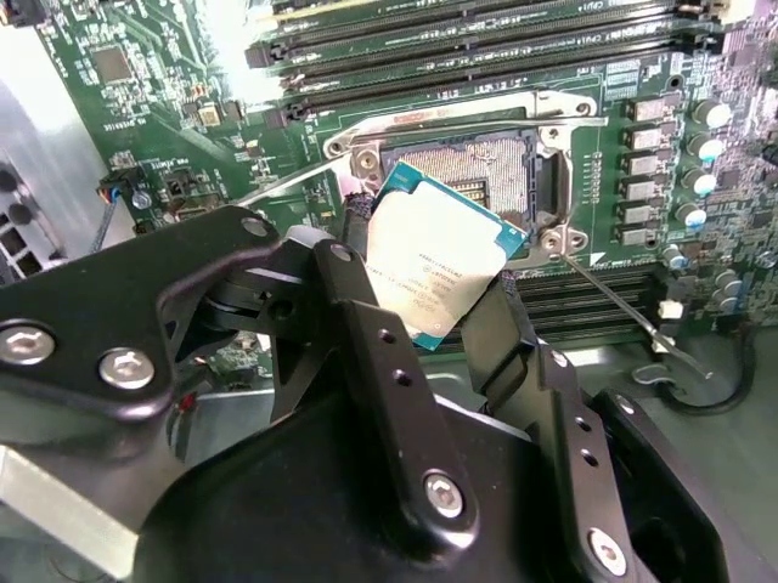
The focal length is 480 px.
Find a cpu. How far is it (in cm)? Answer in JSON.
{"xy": [428, 261], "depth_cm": 14.7}
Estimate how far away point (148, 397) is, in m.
0.061
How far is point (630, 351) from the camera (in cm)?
23.9
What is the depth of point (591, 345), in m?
0.240
